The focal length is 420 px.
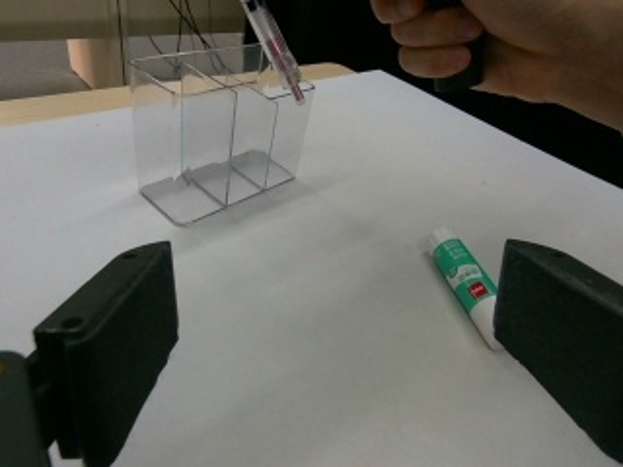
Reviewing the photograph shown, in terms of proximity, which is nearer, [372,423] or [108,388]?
[108,388]

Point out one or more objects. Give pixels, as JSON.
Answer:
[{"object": "clear divided holder", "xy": [213, 137]}]

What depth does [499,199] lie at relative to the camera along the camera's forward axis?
42.8 centimetres

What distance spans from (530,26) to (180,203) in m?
0.227

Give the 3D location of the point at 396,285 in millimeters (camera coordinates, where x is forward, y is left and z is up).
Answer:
(303, -60, -37)

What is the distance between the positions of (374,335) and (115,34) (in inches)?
67.92

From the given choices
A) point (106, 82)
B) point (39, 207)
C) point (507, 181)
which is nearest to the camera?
point (39, 207)

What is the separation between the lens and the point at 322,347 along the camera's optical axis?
0.818ft

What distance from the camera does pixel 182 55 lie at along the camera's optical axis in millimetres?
291

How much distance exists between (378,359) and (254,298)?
3.34 inches

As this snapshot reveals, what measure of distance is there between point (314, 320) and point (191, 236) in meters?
0.108

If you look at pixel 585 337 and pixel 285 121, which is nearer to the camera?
pixel 585 337

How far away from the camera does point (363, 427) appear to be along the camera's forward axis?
216 mm

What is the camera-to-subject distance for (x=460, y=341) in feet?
0.898

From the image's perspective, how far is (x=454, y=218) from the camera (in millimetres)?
385

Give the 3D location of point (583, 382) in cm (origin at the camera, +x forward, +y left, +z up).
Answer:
(7.4, -4.7, -2.6)

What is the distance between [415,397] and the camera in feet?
0.770

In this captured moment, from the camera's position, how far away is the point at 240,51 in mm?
331
